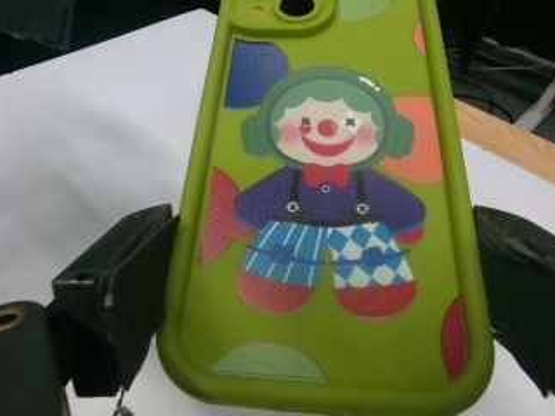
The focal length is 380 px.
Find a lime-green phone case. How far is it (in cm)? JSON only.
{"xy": [328, 305], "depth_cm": 7.8}
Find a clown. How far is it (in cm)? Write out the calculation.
Pixel: (325, 205)
Edge pixels: (249, 188), (413, 194)
Size in pixels = √((413 − 249)² + (194 − 188)²) = 164 px
Real size ≈ 3.8 cm
Distance = focal length × real size / size in pixels = 380 × 3.8 / 164 = 8.8 cm
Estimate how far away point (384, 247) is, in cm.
8.2
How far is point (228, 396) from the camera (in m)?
0.08
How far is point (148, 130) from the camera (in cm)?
33.1
